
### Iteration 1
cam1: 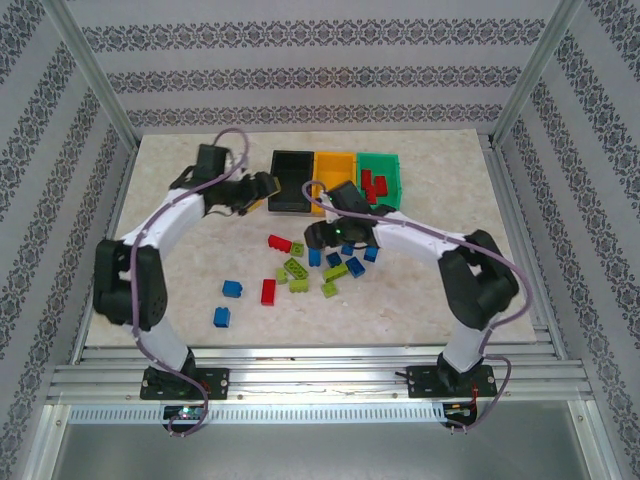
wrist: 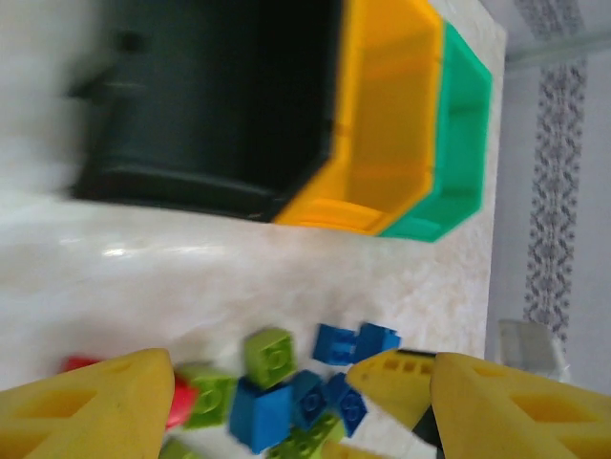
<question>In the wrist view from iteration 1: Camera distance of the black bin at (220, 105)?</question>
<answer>Roughly 245 mm.</answer>

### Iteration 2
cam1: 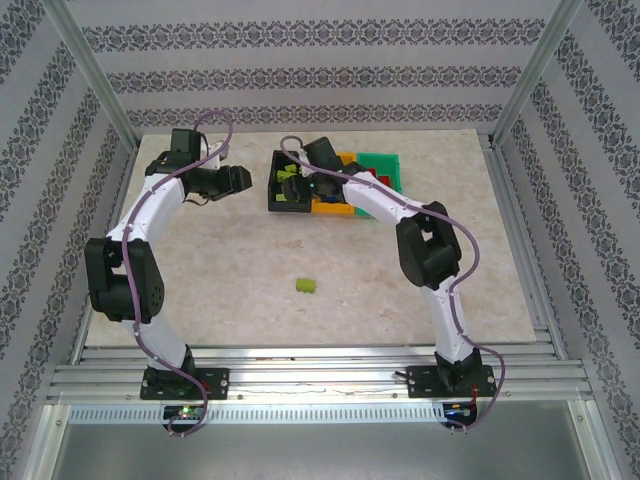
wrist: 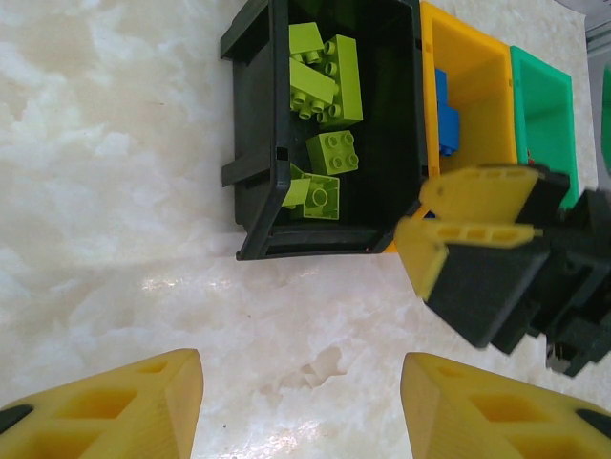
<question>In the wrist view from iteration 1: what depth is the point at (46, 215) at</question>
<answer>Roughly 182 mm from the viewpoint.</answer>
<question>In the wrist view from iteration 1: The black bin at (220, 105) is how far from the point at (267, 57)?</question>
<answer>It comes to 45 mm.</answer>
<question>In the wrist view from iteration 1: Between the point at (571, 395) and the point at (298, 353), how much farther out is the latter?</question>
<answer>Depth difference is 249 mm.</answer>
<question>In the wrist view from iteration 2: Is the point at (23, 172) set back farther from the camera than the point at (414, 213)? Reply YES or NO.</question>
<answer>NO.</answer>
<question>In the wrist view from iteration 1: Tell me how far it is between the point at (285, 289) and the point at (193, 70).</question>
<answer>Approximately 171 mm.</answer>
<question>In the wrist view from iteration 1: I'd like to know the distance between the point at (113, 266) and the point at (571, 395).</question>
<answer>Best guess: 206 mm.</answer>
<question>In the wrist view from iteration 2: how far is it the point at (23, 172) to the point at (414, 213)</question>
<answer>roughly 241 mm</answer>
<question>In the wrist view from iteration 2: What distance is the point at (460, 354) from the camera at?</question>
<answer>Its depth is about 394 mm.</answer>
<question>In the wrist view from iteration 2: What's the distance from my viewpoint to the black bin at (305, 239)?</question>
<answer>Around 247 mm.</answer>
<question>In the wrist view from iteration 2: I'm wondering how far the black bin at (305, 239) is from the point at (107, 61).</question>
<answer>I'd say 162 mm.</answer>
